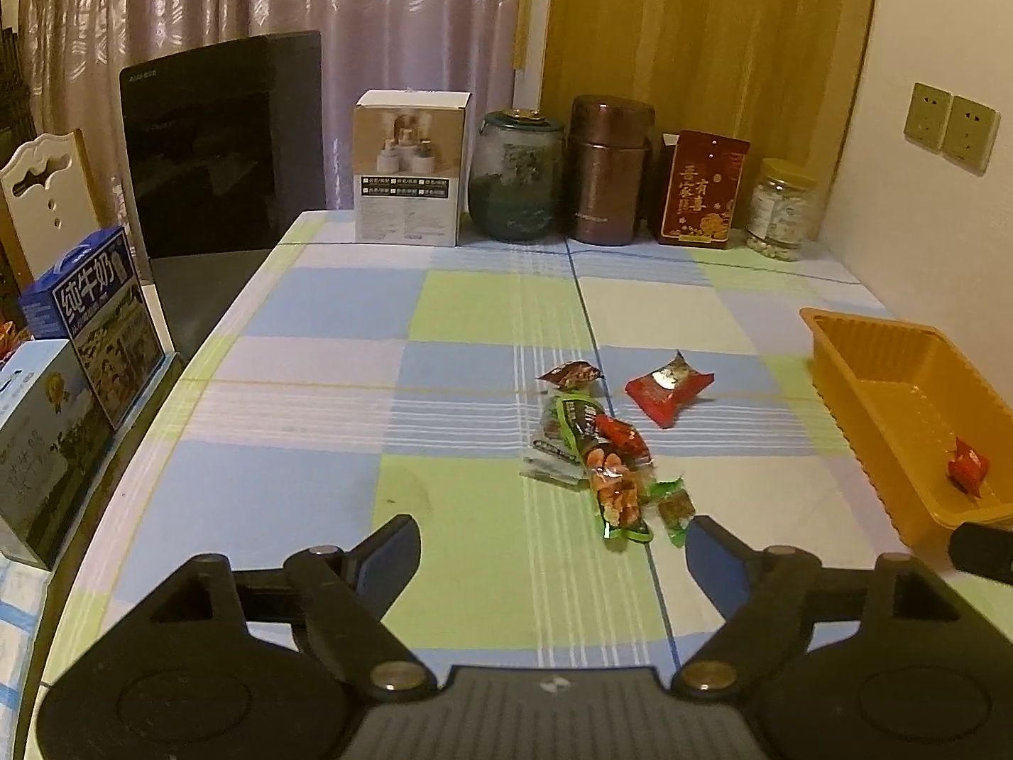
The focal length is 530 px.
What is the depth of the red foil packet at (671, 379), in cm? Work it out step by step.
Physical span ≈ 5.5 cm
Opposite edges: (644, 410), (687, 363)
Apparent span = √((687 − 644)² + (410 − 363)²) = 64 px
Distance = focal length × physical span / apparent span = 530 × 5.5 / 64 = 45.5 cm
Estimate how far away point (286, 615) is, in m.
0.083
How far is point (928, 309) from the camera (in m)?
0.580
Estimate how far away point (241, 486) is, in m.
0.326
